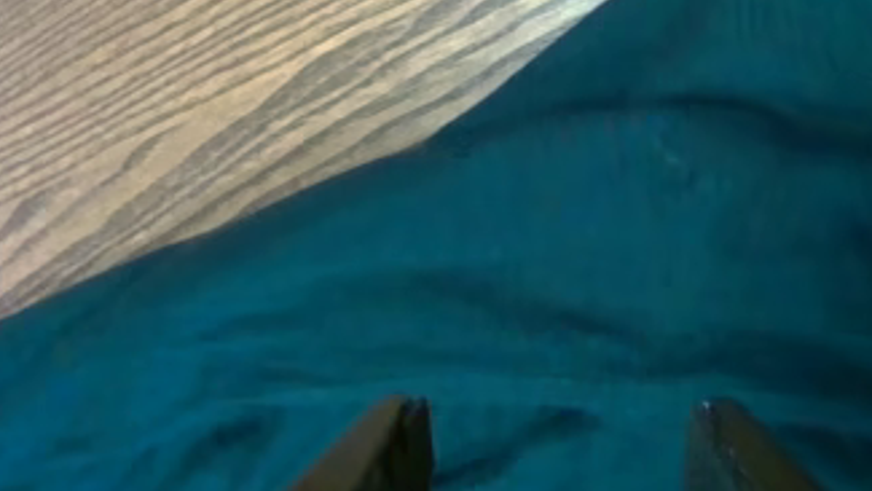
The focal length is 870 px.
Question: The dark garment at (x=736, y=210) closer than 7.8 centimetres to the fingertips? Yes or no?
Answer: no

